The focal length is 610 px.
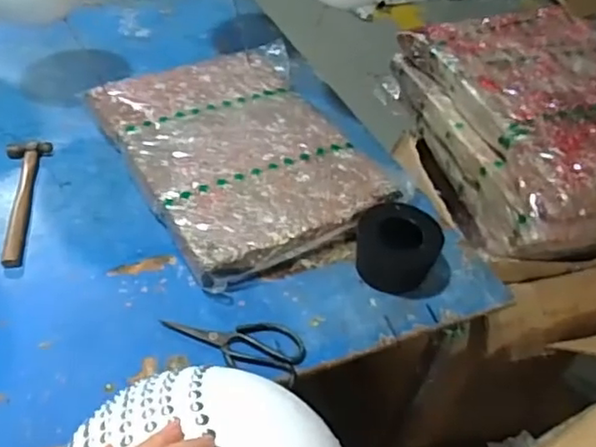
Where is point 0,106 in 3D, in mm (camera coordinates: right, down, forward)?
(-582, -229, 1155)

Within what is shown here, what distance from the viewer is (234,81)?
45.68 inches

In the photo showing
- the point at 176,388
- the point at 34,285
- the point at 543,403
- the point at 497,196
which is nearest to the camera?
the point at 176,388

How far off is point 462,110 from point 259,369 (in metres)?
0.623

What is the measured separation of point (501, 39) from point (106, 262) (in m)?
0.852

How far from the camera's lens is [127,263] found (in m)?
0.878

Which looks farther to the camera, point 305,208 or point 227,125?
point 227,125

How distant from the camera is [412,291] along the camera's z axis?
2.948 feet

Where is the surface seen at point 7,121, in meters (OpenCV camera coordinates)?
(-0.554, -0.194, 1.124)

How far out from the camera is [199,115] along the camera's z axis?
42.57 inches

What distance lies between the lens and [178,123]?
1.054 metres

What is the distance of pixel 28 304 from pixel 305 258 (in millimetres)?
395

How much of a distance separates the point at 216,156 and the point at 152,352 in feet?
1.188

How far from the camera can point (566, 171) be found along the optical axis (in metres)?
0.938

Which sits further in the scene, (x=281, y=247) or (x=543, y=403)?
(x=543, y=403)

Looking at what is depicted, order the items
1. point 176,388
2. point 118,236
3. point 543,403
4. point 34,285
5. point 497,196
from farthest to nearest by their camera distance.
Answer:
point 543,403 → point 497,196 → point 118,236 → point 34,285 → point 176,388

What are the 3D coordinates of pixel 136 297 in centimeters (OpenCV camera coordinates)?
(-22.4, 10.2, 83.6)

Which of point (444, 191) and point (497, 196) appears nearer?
point (497, 196)

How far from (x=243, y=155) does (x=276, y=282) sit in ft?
0.785

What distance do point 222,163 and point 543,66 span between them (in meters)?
0.599

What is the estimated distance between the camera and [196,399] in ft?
1.146

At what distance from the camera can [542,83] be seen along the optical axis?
1.091 m

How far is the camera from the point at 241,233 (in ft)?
2.844
